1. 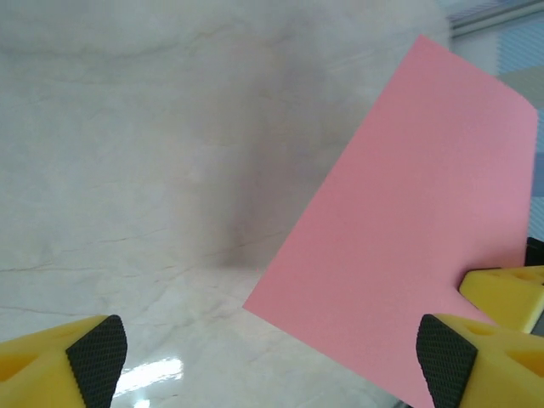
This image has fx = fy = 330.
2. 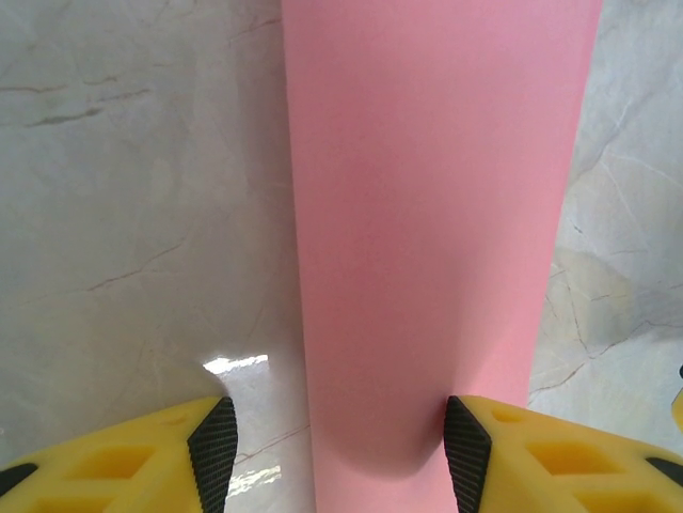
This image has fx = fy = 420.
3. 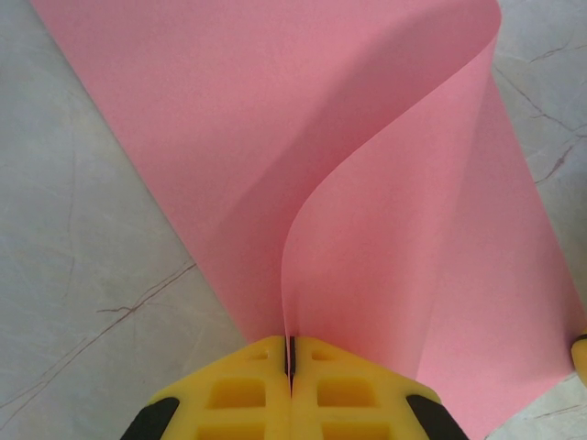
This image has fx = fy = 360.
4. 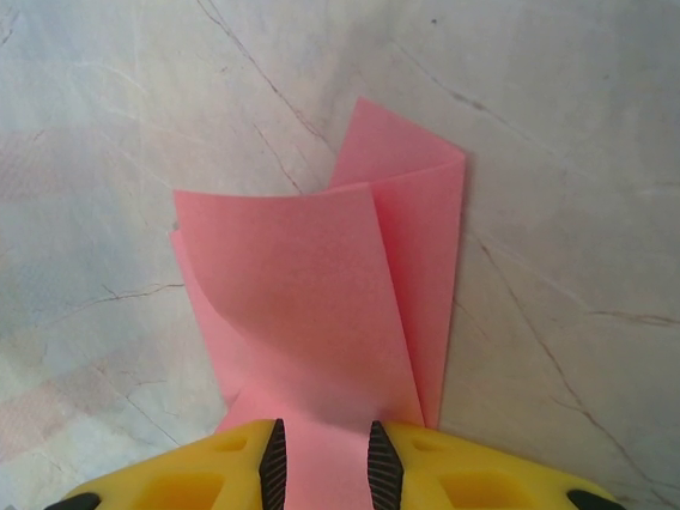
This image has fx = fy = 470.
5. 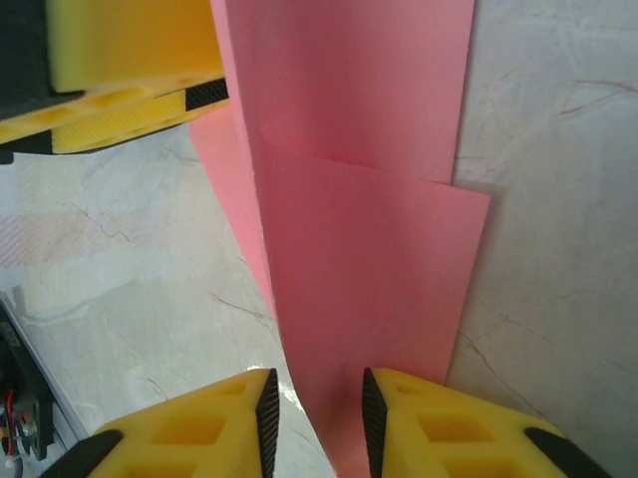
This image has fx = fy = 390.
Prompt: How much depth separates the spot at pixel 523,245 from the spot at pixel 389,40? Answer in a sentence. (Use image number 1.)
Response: The spot at pixel 389,40 sits 11.1 inches further back.

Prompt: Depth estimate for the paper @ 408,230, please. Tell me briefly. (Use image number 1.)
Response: Maybe 7.4 inches.

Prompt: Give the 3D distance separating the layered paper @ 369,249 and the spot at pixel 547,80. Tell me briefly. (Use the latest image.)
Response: Around 1.8 inches.

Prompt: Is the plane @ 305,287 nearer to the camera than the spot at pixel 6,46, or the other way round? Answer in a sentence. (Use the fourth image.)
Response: I'd say the plane @ 305,287.

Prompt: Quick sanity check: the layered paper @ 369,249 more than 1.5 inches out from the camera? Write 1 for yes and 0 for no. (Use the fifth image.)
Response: 1

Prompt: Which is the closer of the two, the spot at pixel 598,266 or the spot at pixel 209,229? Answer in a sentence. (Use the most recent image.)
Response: I'd say the spot at pixel 598,266.

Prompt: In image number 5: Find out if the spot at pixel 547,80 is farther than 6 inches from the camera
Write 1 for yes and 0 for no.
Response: 0

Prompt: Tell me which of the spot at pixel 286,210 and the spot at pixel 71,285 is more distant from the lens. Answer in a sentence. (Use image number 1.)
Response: The more distant is the spot at pixel 286,210.

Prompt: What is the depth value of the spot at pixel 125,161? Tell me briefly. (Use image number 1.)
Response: Somewhere near 7.8 inches.

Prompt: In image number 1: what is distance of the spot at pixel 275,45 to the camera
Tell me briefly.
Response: Somewhere near 11.6 inches.

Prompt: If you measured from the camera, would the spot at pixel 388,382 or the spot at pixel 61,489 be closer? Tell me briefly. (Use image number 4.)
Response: The spot at pixel 388,382.

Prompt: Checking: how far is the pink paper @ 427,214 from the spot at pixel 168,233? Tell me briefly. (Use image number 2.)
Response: Estimated: 2.2 inches.

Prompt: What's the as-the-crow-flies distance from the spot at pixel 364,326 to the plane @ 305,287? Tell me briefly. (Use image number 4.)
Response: Approximately 0.5 inches.

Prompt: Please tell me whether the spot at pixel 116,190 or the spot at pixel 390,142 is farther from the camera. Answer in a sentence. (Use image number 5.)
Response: The more distant is the spot at pixel 116,190.

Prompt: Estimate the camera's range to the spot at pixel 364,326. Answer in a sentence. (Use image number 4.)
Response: It's roughly 3.2 inches from the lens.

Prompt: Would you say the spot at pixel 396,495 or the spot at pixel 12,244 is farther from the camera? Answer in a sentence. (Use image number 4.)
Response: The spot at pixel 12,244 is farther.

